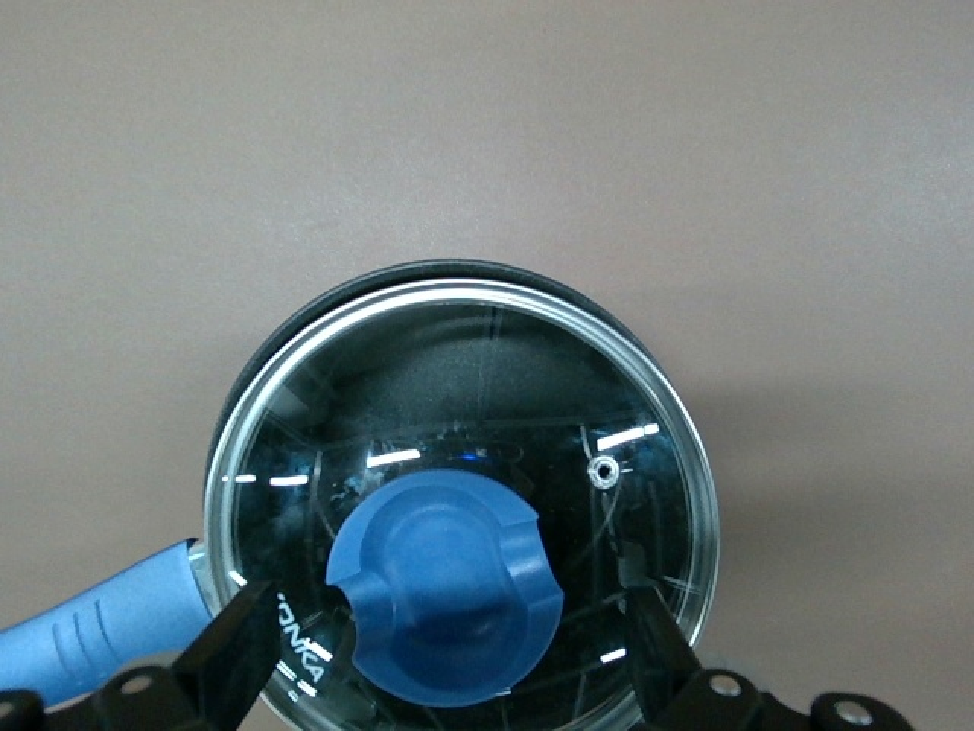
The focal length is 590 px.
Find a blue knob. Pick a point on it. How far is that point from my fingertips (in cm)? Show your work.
Where the fingertips would meet: pixel (454, 595), depth ≈ 16.4 cm
Blue knob: pixel (437, 562), depth ≈ 15.8 cm
Forward = object depth - fingertip depth = 15.8 - 16.4 = -0.6 cm
Right of the fingertips ≈ -0.4 cm
Down from the fingertips ≈ -1.1 cm
Straight-line distance = √(forward² + right² + down²) = √((-0.6)² + (-0.4)² + (-1.1)²) = 1.3 cm
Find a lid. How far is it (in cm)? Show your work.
Location: (445, 407)
Edges: (207, 495), (712, 495)
Apparent span = 712 - 207 = 505 px
Actual span ≈ 17.3 cm
Distance from the camera = focal length · actual span / apparent span = 590 · 17.3 / 505 = 20.2 cm
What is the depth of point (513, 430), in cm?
19.9
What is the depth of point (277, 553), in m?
0.203
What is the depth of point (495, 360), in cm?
19.7
